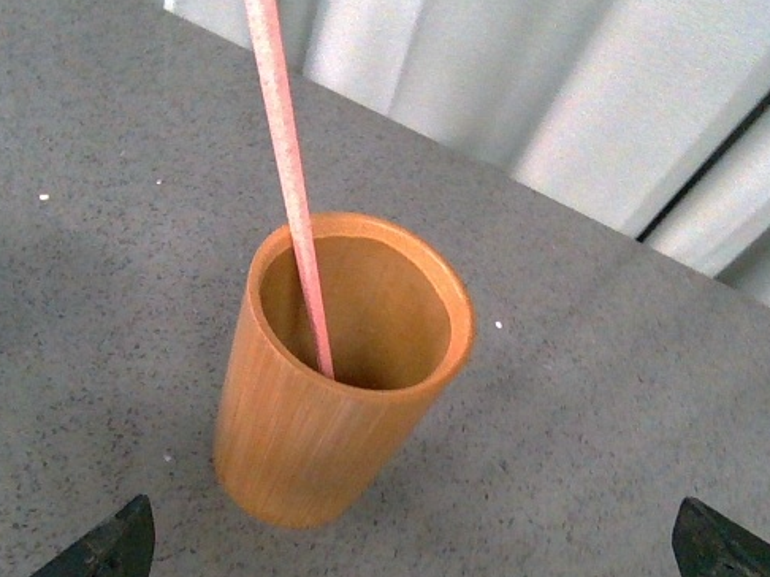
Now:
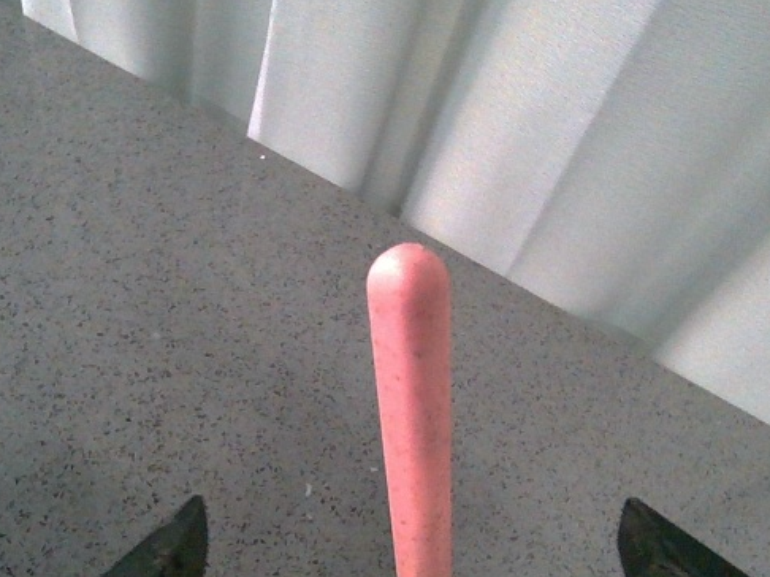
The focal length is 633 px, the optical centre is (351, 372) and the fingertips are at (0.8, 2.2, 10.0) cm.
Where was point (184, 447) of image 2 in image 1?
[144, 229]
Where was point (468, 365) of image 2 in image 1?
[357, 177]
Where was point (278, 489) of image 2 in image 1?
[217, 254]
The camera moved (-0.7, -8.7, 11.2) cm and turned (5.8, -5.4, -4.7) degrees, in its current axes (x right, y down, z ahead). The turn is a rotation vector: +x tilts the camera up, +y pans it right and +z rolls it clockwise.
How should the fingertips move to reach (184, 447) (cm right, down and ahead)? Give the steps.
Same point in image 1: (144, 229)
Lens distortion: small
Corrected for the turn = (144, 229) rotated by (-5.8, 5.4, 4.7) degrees = (221, 284)
Shift in y = 284 - 447 = -163 px
Pixels from centre = 284 - 372 = -88 px
Depth = (focal length * move down - pixels from centre * move ahead) / shift = (633 * (-8.7) - (-88) * 11.2) / (-163) = (-5507.1 - (-985.6)) / (-163) = -4521.5 / (-163) = 27.7 cm
Right of the camera = (x - centre x) * depth / focal length = (184 - 351) * 27.7 / 633 = -7.3 cm
Down from the camera = (y - centre y) * depth / focal length = (447 - 372) * 27.7 / 633 = 3.3 cm
From the fingertips = (right, down, depth) - fingertips = (-7.3, 3.3, 27.7) - (0.8, 2.2, 10.0) = (-8.1, 1.1, 17.7) cm
Between the fingers? no
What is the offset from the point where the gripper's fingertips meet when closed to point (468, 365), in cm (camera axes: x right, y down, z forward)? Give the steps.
Same point in image 1: (357, 177)
Lens distortion: small
Corrected for the turn = (357, 177) rotated by (-5.8, 5.4, 4.7) degrees = (429, 248)
Shift in y = 248 - 365 = -117 px
Pixels from centre = 248 - 372 = -124 px
Depth = (focal length * move down - pixels from centre * move ahead) / shift = (633 * (-8.7) - (-124) * 11.2) / (-117) = (-5507.1 - (-1388.8)) / (-117) = -4118.3 / (-117) = 35.2 cm
Right of the camera = (x - centre x) * depth / focal length = (468 - 351) * 35.2 / 633 = 6.5 cm
Down from the camera = (y - centre y) * depth / focal length = (365 - 372) * 35.2 / 633 = -0.4 cm
From the fingertips = (right, down, depth) - fingertips = (6.5, -0.4, 35.2) - (0.8, 2.2, 10.0) = (5.7, -2.6, 25.2) cm
Between the fingers? no
